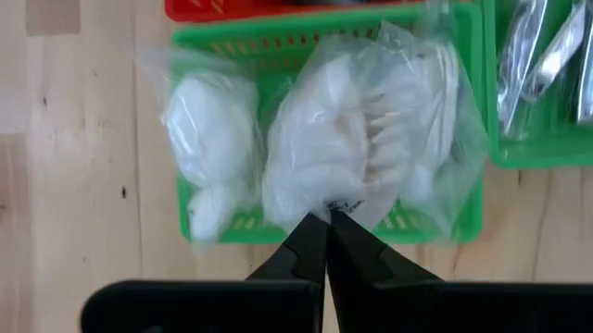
What is the distance between the camera and the green tray at column 468, row 217, in centimetres? Leave out the unit. -> 14.2
Depth estimate for pixel column 441, row 206, please. [centimetres] Leave out the unit. -> 12.6
Check whether the distance from the camera to pixel column 447, row 183 exceeds 6 centimetres. -> yep
What's the distance from my viewpoint to pixel column 6, row 161, in centimetres? Leave out the unit. -> 23.6
